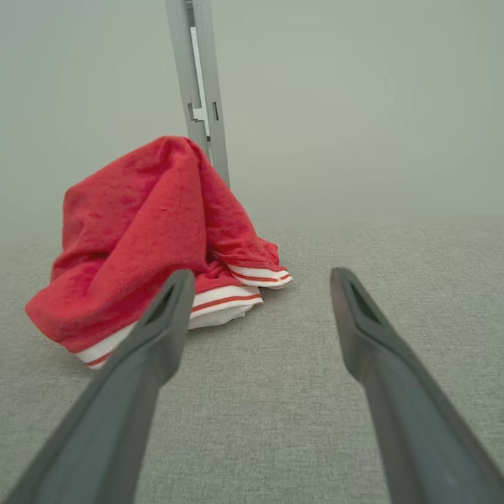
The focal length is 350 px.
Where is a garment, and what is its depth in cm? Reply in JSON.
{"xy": [155, 218], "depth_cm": 25.4}
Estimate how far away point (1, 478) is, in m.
0.20
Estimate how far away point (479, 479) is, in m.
0.05
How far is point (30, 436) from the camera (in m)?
0.22
